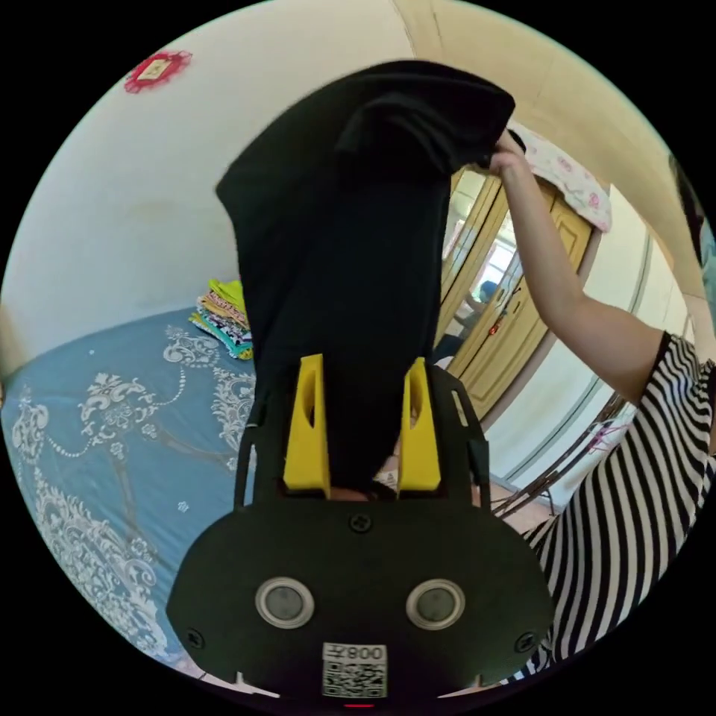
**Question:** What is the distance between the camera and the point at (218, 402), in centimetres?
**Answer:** 57.6 cm

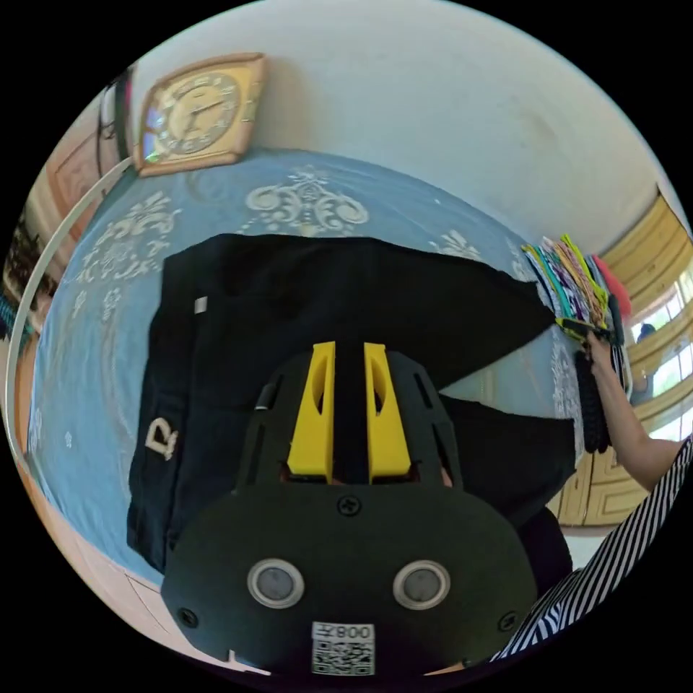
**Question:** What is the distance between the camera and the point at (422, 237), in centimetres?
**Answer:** 40.3 cm

